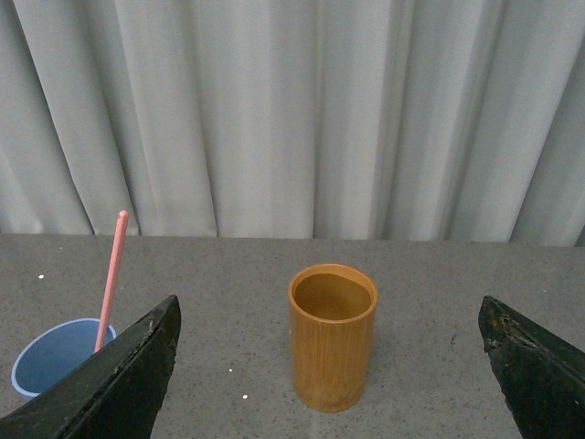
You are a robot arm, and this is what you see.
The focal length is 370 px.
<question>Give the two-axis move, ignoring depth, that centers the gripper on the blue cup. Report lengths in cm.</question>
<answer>22.2 to the left, 19.5 down</answer>
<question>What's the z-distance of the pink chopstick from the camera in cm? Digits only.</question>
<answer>31.1</answer>
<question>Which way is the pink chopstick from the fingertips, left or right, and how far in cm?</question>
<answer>15.5 to the left</answer>
